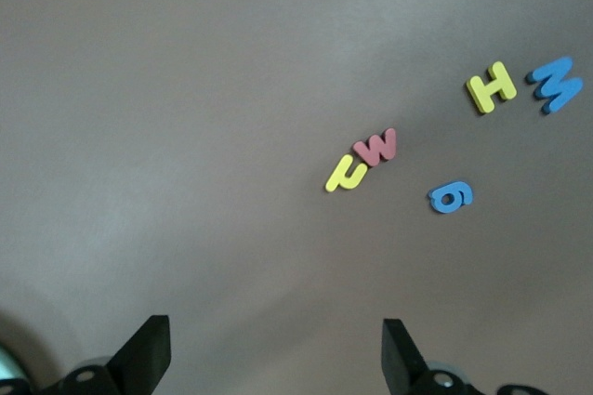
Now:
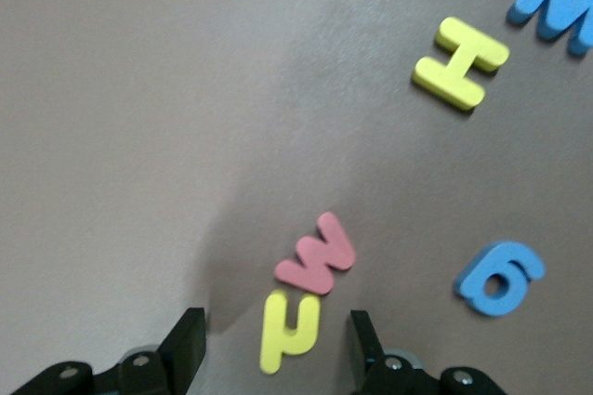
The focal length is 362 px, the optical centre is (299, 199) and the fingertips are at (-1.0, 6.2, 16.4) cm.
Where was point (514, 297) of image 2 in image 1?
[452, 207]
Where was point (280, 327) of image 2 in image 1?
[344, 172]
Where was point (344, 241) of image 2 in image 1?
[393, 145]
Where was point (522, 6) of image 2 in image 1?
[535, 74]
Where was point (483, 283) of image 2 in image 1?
[442, 196]
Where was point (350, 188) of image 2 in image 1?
[407, 123]
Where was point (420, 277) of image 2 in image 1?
[416, 181]
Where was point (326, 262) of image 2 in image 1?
[380, 152]
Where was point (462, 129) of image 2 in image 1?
[474, 121]
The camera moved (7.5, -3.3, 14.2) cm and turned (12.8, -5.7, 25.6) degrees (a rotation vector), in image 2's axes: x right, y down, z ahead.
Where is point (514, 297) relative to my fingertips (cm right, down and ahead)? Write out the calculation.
Same point in image 1: (452, 207)
Lens distortion: small
Corrected for the turn = (452, 207) rotated by (-12.8, 5.7, -25.6) degrees = (503, 209)
Shift in y = 209 - 297 = -88 px
Pixels from centre = 209 - 199 = 10 px
Depth = (focal length × move down - pixels from centre × move ahead) / shift = (362 × (-3.3) - 10 × 14.2) / (-88) = (-1194.6 - 142) / (-88) = -1336.6 / (-88) = 15.2 cm
Right of the camera = (x - centre x) × depth / focal length = (514 - 299) × 15.2 / 362 = 9.0 cm
Down from the camera = (y - centre y) × depth / focal length = (297 - 199) × 15.2 / 362 = 4.1 cm
From the fingertips = (right, down, depth) - fingertips = (9.0, 4.1, 15.2) - (-1.0, 6.2, 16.4) = (10.0, -2.1, -1.2) cm
Between the fingers? no
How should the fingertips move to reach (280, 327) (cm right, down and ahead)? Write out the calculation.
Same point in image 1: (344, 172)
Lens distortion: small
Corrected for the turn = (344, 172) rotated by (-12.8, 5.7, -25.6) degrees = (382, 226)
Shift in x = 382 - 280 = 102 px
Pixels from centre = 382 - 299 = 83 px
Depth = (focal length × move right - pixels from centre × move ahead) / shift = (362 × 7.5 - 83 × 14.2) / 102 = (2715 - 1178.6) / 102 = 1536.4 / 102 = 15.1 cm
Right of the camera = (x - centre x) × depth / focal length = (280 - 299) × 15.1 / 362 = -0.8 cm
Down from the camera = (y - centre y) × depth / focal length = (327 - 199) × 15.1 / 362 = 5.3 cm
From the fingertips = (right, down, depth) - fingertips = (-0.8, 5.3, 15.1) - (-1.0, 6.2, 16.4) = (0.2, -0.9, -1.3) cm
Between the fingers? yes
